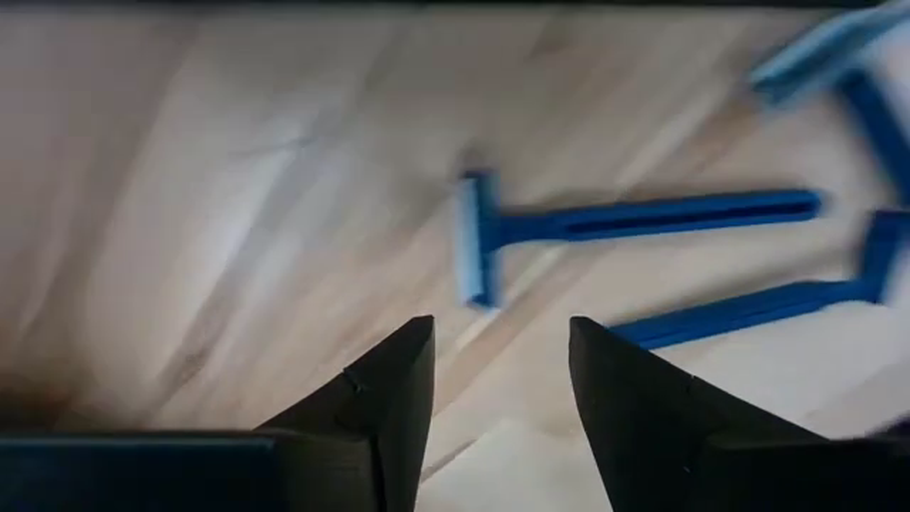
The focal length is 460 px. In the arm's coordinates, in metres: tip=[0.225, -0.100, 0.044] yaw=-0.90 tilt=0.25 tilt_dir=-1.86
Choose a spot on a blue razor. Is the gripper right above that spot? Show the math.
Blue razor: pixel (494, 229)
Going straight down, the gripper lands at: (474, 259)
Error right in the picture ≈ 0.007 m
Error up in the picture ≈ 0.007 m
Picture right, in the arm's axes = (cos(yaw), sin(yaw)) = (cos(-0.90), sin(-0.90)) = (0.622, -0.783)
Picture up, in the arm's axes = (-sin(yaw), cos(yaw)) = (0.783, 0.622)
Move = error right * picture right + error up * picture up = 0.007 * (0.622, -0.783) + 0.007 * (0.783, 0.622) = (0.010, -0.001) m
New position = tip + move = (0.225, -0.100) + (0.010, -0.001) = (0.235, -0.101) m
Distance to move = sqrt(0.010^2 + (-0.001)^2) = 0.010 m
Lined up (within 0.02 m)? 0.010 < 0.02, so yes
